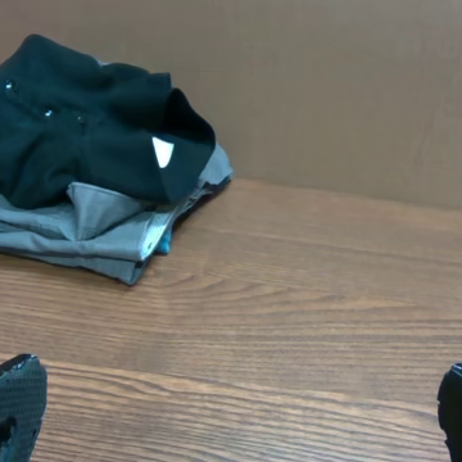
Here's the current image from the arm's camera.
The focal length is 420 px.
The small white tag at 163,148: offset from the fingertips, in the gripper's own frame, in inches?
You'd move 3.4 in left, 1.6 in down and 14.0 in forward.

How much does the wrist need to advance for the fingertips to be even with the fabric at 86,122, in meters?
Around 0.358 m forward.

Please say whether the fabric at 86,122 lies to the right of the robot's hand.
Nope.

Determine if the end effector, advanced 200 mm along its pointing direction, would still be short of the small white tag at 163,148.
Yep.

